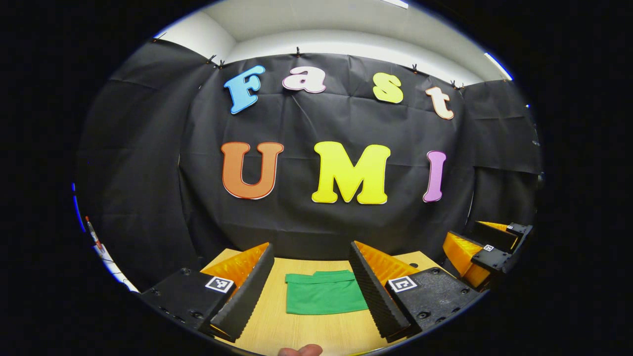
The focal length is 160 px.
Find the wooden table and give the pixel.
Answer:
(306, 331)

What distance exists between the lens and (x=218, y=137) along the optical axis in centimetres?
68.9

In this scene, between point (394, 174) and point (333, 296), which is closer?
point (333, 296)

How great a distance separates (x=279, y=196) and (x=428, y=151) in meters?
0.799

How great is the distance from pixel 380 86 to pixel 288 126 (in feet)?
1.945

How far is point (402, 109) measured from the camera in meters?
0.681

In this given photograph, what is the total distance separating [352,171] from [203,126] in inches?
32.44

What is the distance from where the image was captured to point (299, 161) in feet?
2.298

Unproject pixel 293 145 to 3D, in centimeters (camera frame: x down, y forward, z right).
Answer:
(-18.3, 70.5, -10.4)

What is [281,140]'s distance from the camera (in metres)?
0.707

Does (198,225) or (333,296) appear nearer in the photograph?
(333,296)

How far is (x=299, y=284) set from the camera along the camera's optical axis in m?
0.492

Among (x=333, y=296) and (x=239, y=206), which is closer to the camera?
(x=333, y=296)

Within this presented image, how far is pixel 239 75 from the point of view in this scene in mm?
696

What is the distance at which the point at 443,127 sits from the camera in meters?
0.667

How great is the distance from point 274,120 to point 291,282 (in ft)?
2.714

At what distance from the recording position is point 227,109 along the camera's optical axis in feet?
2.287

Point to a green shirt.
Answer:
(324,293)

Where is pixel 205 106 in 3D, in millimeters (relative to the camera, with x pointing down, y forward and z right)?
(-490, 651, -637)

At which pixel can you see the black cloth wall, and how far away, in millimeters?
[316,217], 688 millimeters
